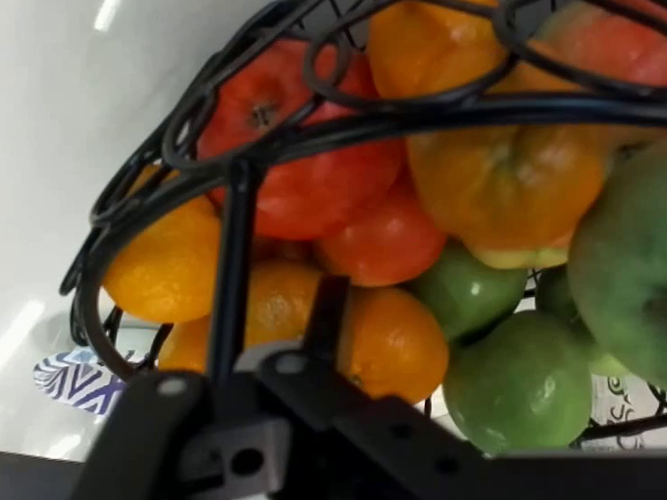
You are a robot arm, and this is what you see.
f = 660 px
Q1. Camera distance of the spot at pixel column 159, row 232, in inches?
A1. 8.3

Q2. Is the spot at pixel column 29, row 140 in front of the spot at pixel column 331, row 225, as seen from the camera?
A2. No.

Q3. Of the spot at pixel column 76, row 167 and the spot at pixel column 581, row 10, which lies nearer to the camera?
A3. spot at pixel column 581, row 10

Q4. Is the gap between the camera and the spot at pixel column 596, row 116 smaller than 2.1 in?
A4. No.

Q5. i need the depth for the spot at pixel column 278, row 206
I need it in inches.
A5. 8.0

